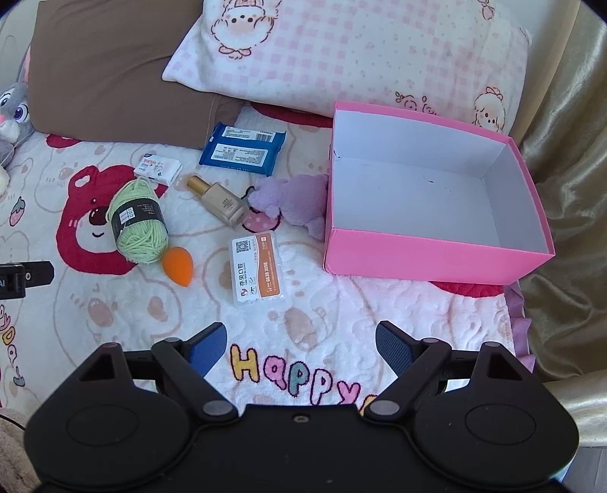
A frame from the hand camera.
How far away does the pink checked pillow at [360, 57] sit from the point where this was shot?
Approximately 36.1 centimetres

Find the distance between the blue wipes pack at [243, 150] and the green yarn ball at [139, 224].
Approximately 19.5 centimetres

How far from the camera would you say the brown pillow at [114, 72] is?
Approximately 35.3 centimetres

